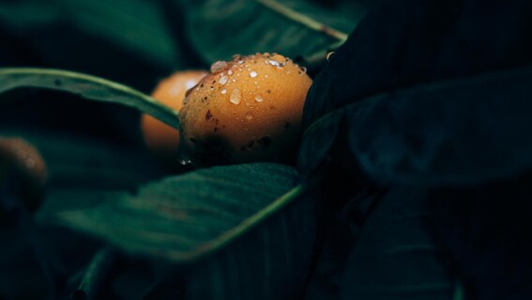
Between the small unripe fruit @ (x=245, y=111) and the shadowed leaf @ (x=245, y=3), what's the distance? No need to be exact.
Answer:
7 centimeters
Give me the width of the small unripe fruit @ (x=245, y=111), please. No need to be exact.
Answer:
3 centimeters
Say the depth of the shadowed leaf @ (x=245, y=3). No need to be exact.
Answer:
24 centimeters
